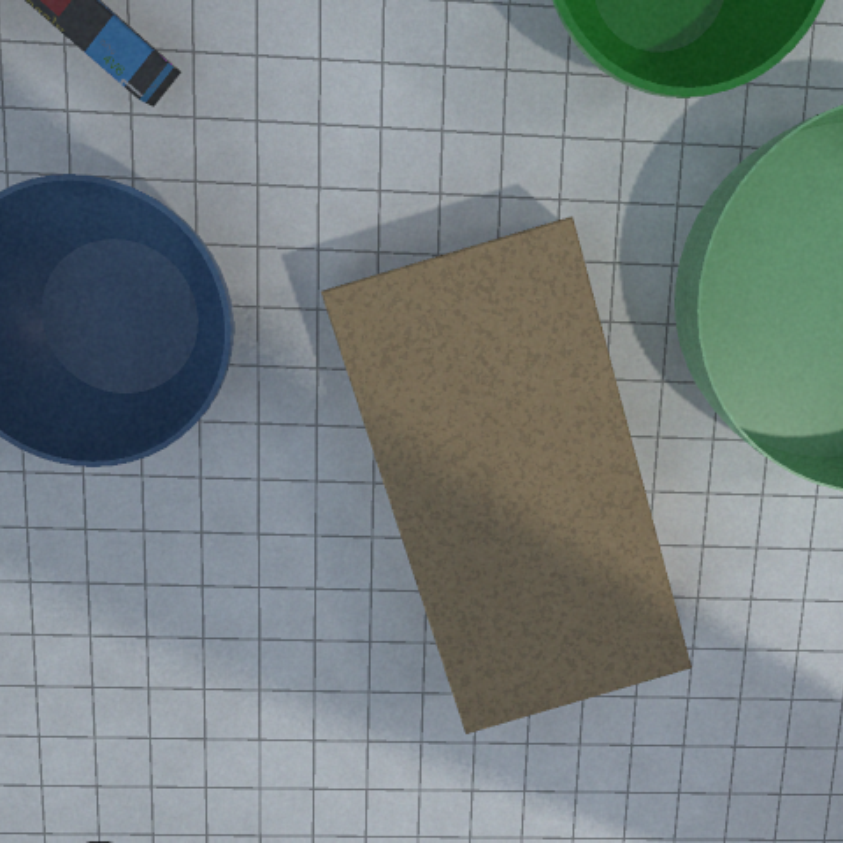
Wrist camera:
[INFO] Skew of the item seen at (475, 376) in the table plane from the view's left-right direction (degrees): 73 deg
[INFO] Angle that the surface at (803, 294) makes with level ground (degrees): 0 deg
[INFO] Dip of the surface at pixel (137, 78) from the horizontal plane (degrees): 1 deg
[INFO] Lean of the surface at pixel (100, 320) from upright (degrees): 90 deg
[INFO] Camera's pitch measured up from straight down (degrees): 11 deg
